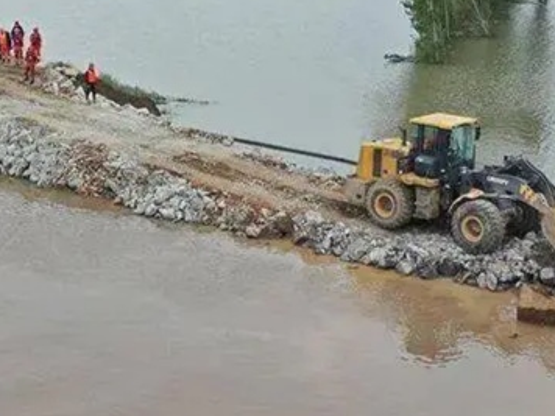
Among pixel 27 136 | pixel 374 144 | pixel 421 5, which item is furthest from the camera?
pixel 421 5

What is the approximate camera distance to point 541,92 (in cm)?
3411

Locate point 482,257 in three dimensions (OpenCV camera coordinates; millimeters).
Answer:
(3127, 768, 17890)

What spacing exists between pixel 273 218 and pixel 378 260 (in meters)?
2.26

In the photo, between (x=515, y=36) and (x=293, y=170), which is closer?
(x=293, y=170)

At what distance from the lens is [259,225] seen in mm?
19856

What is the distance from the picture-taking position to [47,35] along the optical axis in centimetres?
4199

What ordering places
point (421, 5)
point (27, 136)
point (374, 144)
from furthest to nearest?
1. point (421, 5)
2. point (27, 136)
3. point (374, 144)

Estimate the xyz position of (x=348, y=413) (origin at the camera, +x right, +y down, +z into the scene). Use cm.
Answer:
(85, 251, 1399)

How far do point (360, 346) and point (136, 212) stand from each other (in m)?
6.68

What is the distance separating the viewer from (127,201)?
70.4ft

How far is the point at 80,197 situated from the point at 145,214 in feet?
6.29

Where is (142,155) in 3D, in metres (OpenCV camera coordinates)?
(-2.74, -1.08, 22.78)

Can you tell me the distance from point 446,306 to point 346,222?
10.2 ft

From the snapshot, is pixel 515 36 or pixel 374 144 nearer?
pixel 374 144

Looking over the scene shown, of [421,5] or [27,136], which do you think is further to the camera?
[421,5]

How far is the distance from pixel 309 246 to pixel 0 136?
846 cm

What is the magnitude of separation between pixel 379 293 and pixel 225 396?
412 cm

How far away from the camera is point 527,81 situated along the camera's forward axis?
3573 centimetres

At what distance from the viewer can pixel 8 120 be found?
24.6 m

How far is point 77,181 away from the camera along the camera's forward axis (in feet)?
73.4

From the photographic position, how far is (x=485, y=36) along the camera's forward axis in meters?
43.9

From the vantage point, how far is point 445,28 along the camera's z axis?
3885 centimetres
